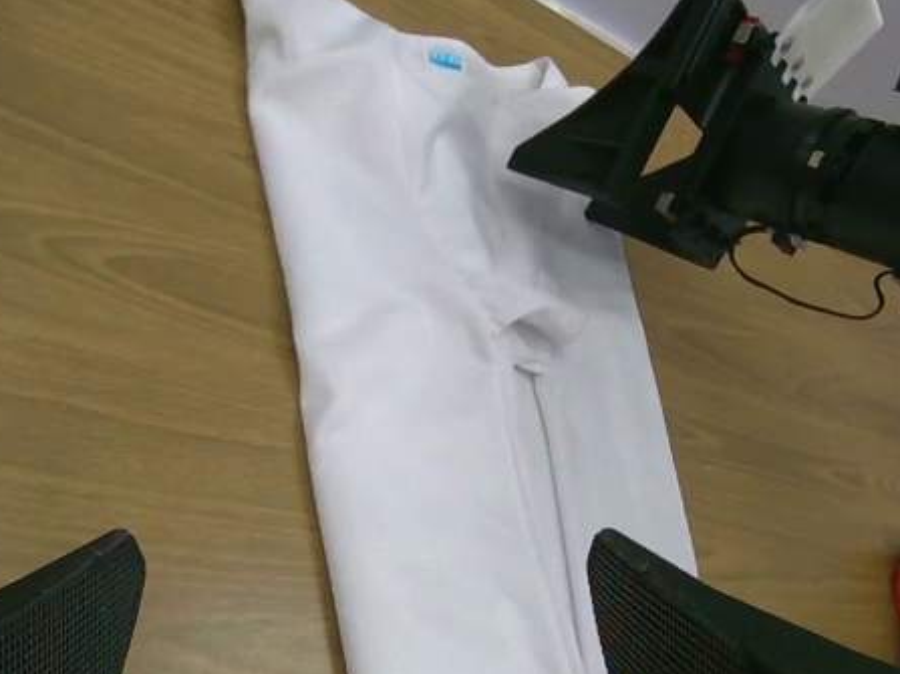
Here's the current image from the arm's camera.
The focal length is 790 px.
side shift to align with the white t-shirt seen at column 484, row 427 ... Right 5.2 centimetres
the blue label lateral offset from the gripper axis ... Right 3.6 centimetres
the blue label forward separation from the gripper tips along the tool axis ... 38.6 centimetres
